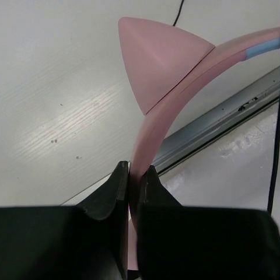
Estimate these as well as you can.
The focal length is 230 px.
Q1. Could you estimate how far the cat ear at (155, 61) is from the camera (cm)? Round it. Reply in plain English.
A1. 11 centimeters or so.

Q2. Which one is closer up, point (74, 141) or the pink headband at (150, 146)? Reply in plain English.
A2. The pink headband at (150, 146) is the nearer one.

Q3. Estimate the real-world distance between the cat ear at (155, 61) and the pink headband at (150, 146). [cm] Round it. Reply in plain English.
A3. Roughly 4 centimeters in a straight line.

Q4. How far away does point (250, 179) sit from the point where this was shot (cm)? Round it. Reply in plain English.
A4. It's roughly 34 centimeters from the lens.

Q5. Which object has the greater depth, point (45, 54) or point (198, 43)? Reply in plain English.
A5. Point (45, 54) is farther.

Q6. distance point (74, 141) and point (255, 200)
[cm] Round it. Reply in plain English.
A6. About 29 centimeters apart.

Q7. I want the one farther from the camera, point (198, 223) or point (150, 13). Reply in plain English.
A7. It's point (150, 13).

